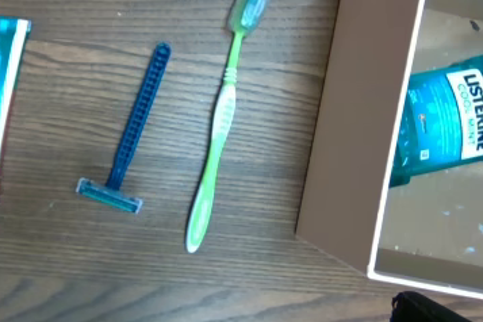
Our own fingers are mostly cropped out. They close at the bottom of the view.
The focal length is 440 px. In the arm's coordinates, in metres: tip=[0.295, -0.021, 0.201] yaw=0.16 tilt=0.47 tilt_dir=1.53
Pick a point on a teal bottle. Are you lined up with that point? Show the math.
Teal bottle: at (479, 108)
Where the gripper would land: (145, 203)
Offset right in the picture ≈ 0.213 m
Offset up in the picture ≈ 0.066 m
Picture right, in the arm's axes = (cos(yaw), sin(yaw)) = (cos(0.16), sin(0.16)) = (0.987, 0.159)
Picture up, in the arm's axes = (-sin(yaw), cos(yaw)) = (-0.159, 0.987)
Move = offset right * picture right + offset up * picture up = 0.213 * (0.987, 0.159) + 0.066 * (-0.159, 0.987) = (0.200, 0.099) m
Goal = tip + move = (0.295, -0.021) + (0.200, 0.099) = (0.495, 0.078) m
Length of the move = sqrt(0.200^2 + 0.099^2) = 0.223 m
Lined up (within 0.02 m)? 0.223 >= 0.02, so no
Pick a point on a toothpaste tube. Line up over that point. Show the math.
Toothpaste tube: at (4, 31)
Where the gripper would land: (145, 203)
Offset right in the picture ≈ -0.094 m
Offset up in the picture ≈ 0.112 m
Picture right, in the arm's axes = (cos(yaw), sin(yaw)) = (cos(0.16), sin(0.16)) = (0.987, 0.159)
Picture up, in the arm's axes = (-sin(yaw), cos(yaw)) = (-0.159, 0.987)
Move = offset right * picture right + offset up * picture up = -0.094 * (0.987, 0.159) + 0.112 * (-0.159, 0.987) = (-0.111, 0.096) m
Goal = tip + move = (0.295, -0.021) + (-0.111, 0.096) = (0.184, 0.075) m
Length of the move = sqrt((-0.111)^2 + 0.096^2) = 0.147 m
Lined up to begin with (within 0.02 m)? 0.147 >= 0.02, so no
